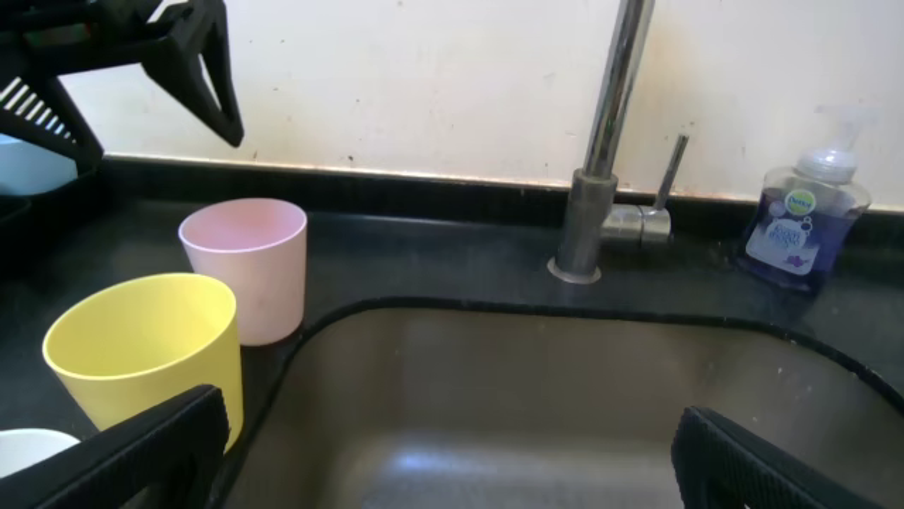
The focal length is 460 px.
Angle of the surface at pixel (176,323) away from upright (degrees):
16
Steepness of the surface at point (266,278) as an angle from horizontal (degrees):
85
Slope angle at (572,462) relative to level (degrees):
42
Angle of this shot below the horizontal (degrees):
32
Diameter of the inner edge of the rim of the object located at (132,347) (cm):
7.1
